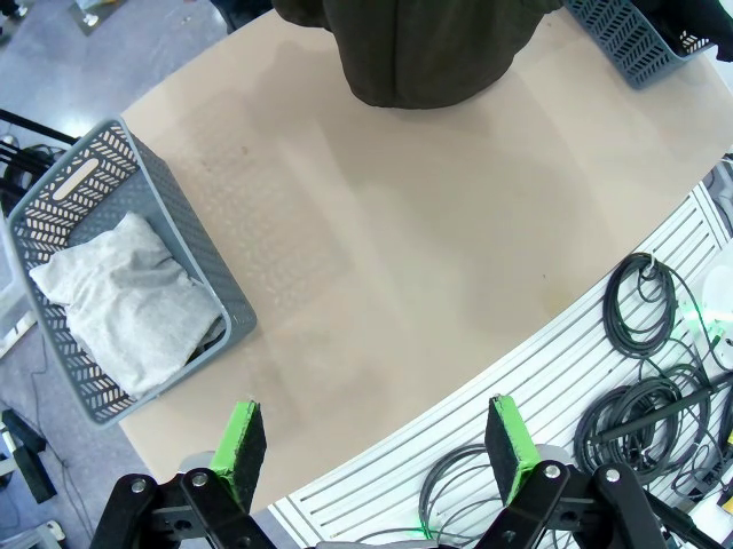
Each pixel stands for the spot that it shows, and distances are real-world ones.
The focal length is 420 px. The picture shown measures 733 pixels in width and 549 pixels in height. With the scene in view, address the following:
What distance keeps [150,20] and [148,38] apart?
0.390 ft

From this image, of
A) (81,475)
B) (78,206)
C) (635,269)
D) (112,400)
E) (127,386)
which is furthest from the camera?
(81,475)

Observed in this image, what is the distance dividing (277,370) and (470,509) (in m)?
0.414

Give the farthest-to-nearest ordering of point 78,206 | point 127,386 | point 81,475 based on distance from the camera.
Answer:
point 81,475, point 78,206, point 127,386

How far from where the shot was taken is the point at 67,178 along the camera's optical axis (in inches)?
16.60

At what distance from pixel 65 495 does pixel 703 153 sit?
2.463 meters

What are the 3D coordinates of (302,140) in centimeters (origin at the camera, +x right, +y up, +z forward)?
(-8.0, 17.8, 51.4)

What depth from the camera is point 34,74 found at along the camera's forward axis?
1487 millimetres

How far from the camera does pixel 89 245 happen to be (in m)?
0.443

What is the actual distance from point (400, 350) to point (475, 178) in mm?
236

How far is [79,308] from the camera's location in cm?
37.9

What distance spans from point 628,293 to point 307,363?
55.3cm

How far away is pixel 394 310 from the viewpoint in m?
0.498

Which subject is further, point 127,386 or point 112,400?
point 112,400

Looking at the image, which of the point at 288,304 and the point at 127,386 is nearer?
the point at 127,386

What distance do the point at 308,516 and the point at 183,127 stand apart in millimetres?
648

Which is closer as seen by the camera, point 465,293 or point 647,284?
point 465,293

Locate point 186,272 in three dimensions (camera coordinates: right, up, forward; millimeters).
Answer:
(-226, 6, 492)

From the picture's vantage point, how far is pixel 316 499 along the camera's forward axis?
0.623 meters

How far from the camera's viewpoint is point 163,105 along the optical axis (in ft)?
1.718

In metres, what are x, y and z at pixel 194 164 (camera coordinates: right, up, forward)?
(-0.231, 0.154, 0.516)

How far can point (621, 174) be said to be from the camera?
50.2cm

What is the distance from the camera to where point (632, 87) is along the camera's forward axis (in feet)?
1.670
